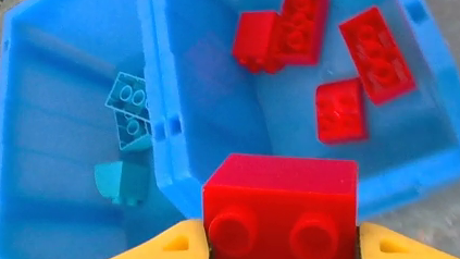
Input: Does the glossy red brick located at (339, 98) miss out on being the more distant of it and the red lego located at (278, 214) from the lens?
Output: no
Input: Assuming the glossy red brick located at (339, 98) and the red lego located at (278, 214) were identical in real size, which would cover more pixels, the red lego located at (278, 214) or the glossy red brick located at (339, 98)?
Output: the red lego
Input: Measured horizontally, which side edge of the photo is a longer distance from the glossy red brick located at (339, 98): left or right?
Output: left
